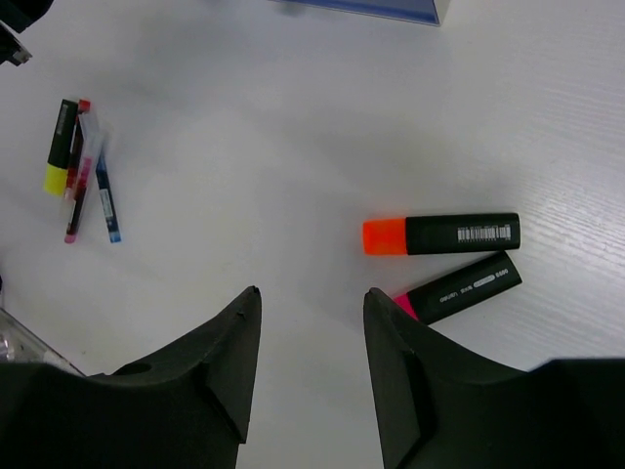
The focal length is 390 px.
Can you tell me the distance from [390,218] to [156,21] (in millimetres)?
293

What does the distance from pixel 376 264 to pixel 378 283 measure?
0.01 meters

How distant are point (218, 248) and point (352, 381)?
0.17 m

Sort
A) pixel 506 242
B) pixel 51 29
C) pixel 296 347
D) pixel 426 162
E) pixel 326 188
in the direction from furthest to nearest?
pixel 51 29 → pixel 296 347 → pixel 326 188 → pixel 426 162 → pixel 506 242

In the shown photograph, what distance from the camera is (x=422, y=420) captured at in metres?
0.07

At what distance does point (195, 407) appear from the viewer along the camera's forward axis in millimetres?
66

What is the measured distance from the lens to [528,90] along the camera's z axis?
0.801ft

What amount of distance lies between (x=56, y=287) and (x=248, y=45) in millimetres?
370

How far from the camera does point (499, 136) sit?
25.3 centimetres

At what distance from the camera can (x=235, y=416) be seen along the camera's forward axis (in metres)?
0.10

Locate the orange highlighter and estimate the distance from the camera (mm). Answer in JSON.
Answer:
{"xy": [439, 234], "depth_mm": 261}

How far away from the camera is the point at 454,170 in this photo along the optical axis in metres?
0.27

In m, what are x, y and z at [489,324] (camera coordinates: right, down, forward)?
(0.119, 0.060, 0.266)

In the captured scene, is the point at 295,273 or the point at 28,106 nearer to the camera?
the point at 295,273

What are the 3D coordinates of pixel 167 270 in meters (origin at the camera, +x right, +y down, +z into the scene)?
(-0.153, 0.031, 0.385)

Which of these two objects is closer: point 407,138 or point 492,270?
point 492,270

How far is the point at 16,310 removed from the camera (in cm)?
50.3

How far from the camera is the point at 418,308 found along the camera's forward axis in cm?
27.1
